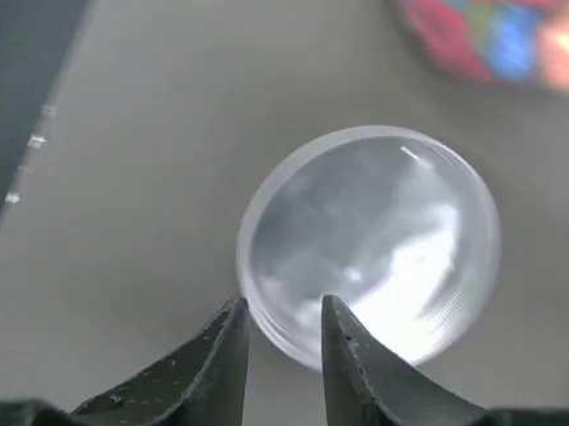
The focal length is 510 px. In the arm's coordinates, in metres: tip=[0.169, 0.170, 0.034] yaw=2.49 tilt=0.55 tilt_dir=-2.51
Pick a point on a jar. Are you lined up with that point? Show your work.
Jar: at (554, 8)
Spot straight below the gripper: (271, 273)
Error right in the image ≈ 0.061 m
Error up in the image ≈ 0.082 m
Image right, in the arm's axes = (cos(yaw), sin(yaw)) = (cos(2.49), sin(2.49)) = (-0.795, 0.606)
Image up, in the arm's axes = (-sin(yaw), cos(yaw)) = (-0.606, -0.795)
Move = error right × image right + error up × image up = 0.061 × (-0.795, 0.606) + 0.082 × (-0.606, -0.795) = (-0.098, -0.028) m
Target = tip + move = (0.169, 0.170) + (-0.098, -0.028) = (0.071, 0.142) m
Distance to move = √((-0.098)² + (-0.028)²) = 0.102 m
Lined up (within 0.02 m)? 0.102 ≥ 0.02, so no
